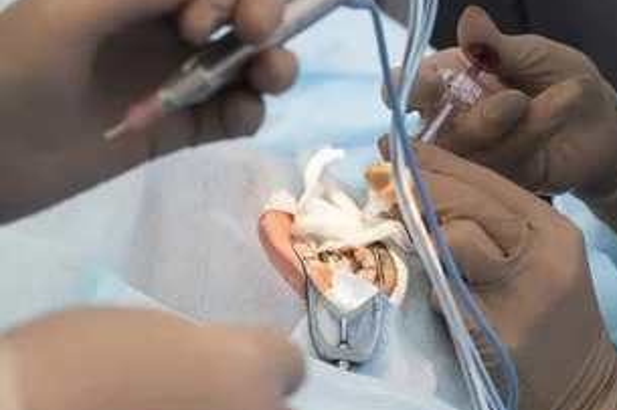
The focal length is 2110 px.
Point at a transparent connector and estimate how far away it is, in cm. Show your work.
Pixel: (452, 101)
Endpoints: (421, 142), (480, 63)
Apparent size = √((480 − 421)² + (142 − 63)²) = 99 px
Real size ≈ 5.0 cm
Distance from the camera = focal length × real size ÷ apparent size = 2110 × 5.0 ÷ 99 = 106.6 cm
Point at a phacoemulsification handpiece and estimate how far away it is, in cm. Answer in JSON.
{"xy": [241, 53], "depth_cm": 78.9}
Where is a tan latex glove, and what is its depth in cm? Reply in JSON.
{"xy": [583, 360], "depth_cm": 105.1}
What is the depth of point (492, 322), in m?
1.015
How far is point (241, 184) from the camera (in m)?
1.076
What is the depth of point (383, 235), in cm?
102.2
